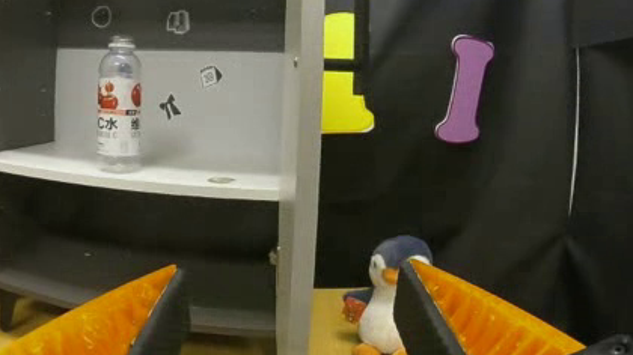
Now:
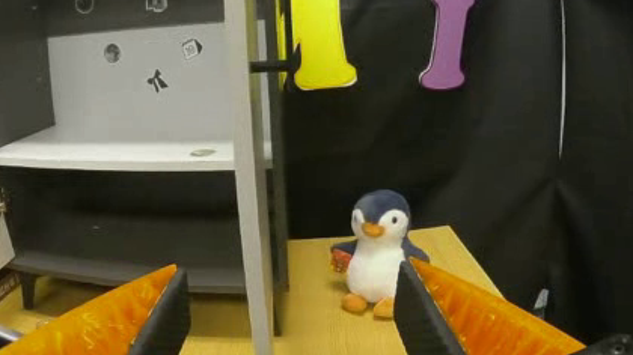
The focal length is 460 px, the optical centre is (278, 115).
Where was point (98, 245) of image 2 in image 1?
[87, 273]
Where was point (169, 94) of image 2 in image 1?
[181, 121]
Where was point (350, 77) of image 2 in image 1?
[368, 123]
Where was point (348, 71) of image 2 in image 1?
[367, 117]
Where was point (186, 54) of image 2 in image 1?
[204, 81]
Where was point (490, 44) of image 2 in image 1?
[506, 98]
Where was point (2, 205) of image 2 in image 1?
out of view
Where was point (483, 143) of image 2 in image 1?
[492, 198]
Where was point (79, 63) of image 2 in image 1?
[87, 79]
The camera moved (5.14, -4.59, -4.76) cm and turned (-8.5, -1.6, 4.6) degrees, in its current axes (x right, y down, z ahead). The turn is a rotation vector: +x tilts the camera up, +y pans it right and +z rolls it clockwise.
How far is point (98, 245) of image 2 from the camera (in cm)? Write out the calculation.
Match in image 1: (87, 273)
Lens distortion: too large to triangulate
Estimated depth ~ 70.8 cm
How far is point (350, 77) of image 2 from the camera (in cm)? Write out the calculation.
Match in image 1: (368, 123)
Lens distortion: too large to triangulate
Estimated depth ~ 103.8 cm
